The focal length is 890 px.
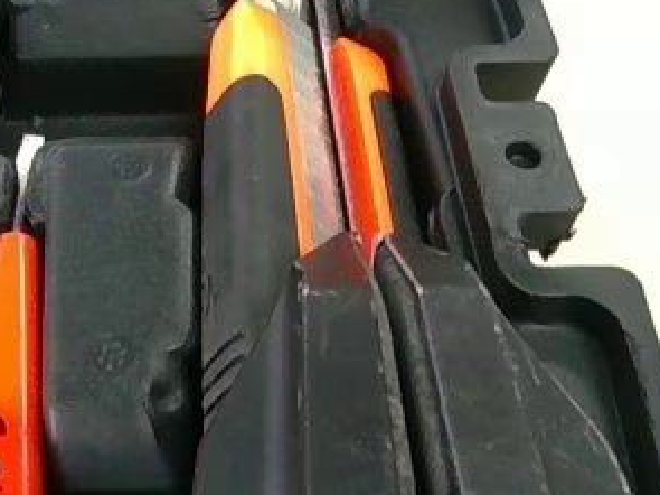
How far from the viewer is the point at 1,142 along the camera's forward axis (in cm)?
14.0

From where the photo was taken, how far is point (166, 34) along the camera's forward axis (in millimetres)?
140

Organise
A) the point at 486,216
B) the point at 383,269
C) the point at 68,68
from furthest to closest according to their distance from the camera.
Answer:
the point at 68,68
the point at 486,216
the point at 383,269

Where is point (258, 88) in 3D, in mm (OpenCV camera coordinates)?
(-10, -23, 125)

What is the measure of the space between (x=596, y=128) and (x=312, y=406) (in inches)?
4.30

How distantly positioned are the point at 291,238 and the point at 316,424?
50 mm

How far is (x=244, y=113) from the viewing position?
0.122 metres

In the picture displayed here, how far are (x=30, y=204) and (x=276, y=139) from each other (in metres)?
0.034

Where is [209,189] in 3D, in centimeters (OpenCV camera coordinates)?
(-1.6, -0.8, 11.9)

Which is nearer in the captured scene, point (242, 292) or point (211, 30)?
point (242, 292)

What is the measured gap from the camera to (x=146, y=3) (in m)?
0.141

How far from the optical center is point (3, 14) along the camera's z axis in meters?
0.141

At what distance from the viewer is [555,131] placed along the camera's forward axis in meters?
0.121

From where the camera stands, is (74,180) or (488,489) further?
(74,180)

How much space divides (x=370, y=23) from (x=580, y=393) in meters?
0.067

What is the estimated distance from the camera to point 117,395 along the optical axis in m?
0.102

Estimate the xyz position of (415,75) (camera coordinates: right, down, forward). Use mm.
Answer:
(13, -26, 133)

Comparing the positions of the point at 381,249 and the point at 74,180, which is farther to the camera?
the point at 74,180

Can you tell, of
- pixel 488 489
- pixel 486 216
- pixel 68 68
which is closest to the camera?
pixel 488 489

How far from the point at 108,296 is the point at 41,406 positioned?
0.051 feet

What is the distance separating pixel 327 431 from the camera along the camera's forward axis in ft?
0.204

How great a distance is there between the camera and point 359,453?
0.199 feet

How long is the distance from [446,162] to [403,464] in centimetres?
7.0
